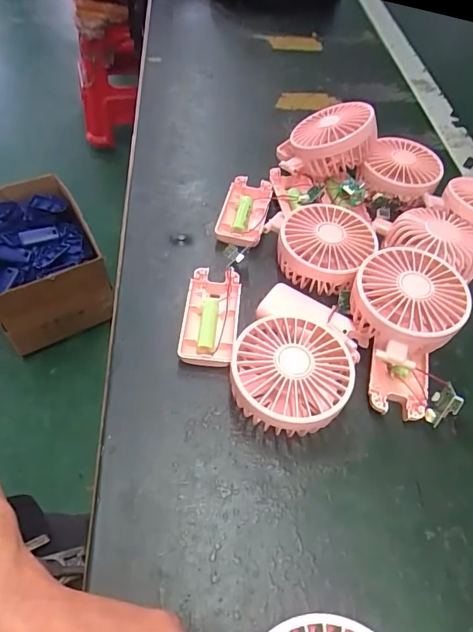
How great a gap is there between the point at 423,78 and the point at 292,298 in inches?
21.04

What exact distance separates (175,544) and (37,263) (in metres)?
0.939

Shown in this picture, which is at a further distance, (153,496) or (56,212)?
(56,212)

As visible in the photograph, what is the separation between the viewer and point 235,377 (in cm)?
31.4

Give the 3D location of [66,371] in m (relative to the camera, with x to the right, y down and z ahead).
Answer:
(-0.484, 0.156, 1.263)

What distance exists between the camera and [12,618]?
0.192 m

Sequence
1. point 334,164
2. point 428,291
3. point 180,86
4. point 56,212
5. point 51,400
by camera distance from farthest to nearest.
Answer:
1. point 51,400
2. point 56,212
3. point 180,86
4. point 334,164
5. point 428,291

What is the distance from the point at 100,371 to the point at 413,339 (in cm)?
104.7

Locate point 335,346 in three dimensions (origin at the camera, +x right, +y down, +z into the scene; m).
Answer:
(0.073, 0.023, 0.329)

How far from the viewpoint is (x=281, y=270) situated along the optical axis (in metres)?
0.421

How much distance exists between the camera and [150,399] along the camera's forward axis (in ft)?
1.127

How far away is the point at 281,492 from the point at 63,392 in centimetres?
110.2

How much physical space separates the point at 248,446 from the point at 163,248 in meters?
0.209

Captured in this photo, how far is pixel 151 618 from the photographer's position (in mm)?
215

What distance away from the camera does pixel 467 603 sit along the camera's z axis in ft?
0.899

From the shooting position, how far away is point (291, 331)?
35.5cm

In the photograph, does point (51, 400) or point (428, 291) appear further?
point (51, 400)

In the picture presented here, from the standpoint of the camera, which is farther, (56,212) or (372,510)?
(56,212)

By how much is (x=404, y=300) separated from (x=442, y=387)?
0.232ft

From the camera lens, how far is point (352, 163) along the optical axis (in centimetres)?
47.9

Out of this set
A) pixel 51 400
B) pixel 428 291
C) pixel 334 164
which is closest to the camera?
pixel 428 291

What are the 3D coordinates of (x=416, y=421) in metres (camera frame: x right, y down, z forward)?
(0.137, 0.081, 0.340)

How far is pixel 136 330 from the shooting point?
1.241 ft
